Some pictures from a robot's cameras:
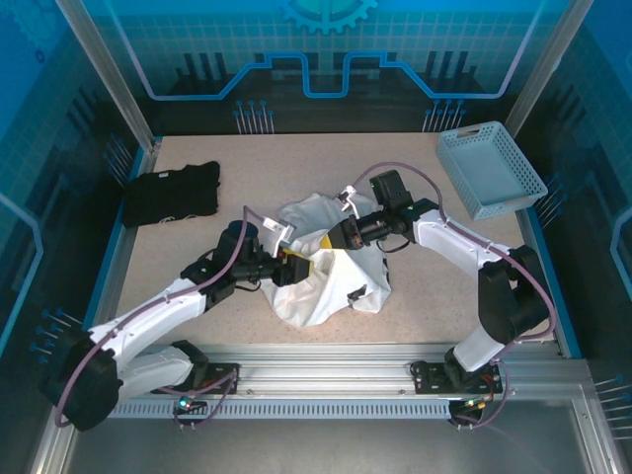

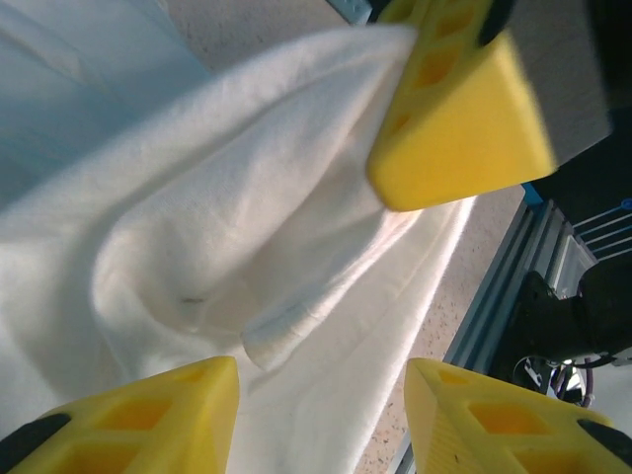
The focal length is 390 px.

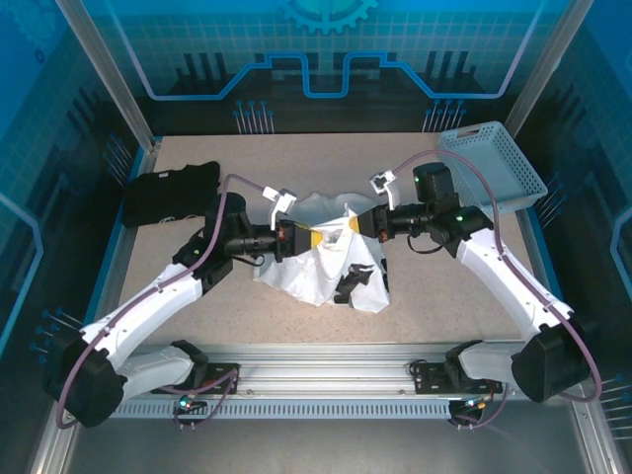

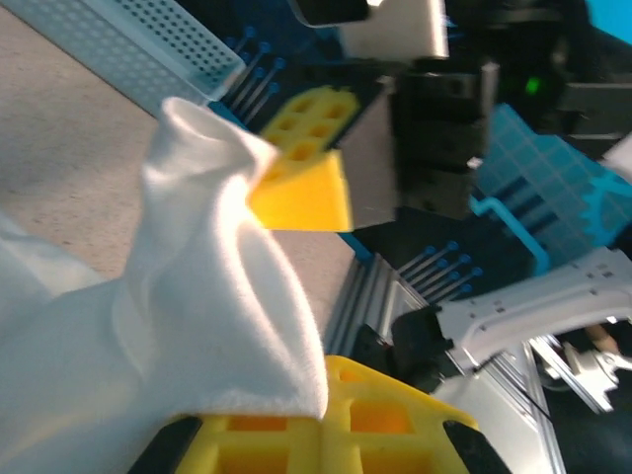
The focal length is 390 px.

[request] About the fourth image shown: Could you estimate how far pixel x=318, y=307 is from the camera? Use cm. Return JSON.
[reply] {"result_cm": 55.6}
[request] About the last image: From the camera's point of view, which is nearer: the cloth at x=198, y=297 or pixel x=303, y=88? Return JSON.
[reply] {"result": "cloth at x=198, y=297"}
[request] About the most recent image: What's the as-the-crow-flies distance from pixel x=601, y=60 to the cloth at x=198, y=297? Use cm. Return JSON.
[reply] {"result_cm": 24.3}
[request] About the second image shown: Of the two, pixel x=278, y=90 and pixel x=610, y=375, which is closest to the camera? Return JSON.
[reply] {"result": "pixel x=278, y=90"}
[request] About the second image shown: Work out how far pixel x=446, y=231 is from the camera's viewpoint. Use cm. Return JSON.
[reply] {"result_cm": 11.9}
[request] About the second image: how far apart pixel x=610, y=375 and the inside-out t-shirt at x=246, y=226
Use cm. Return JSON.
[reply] {"result_cm": 61.3}
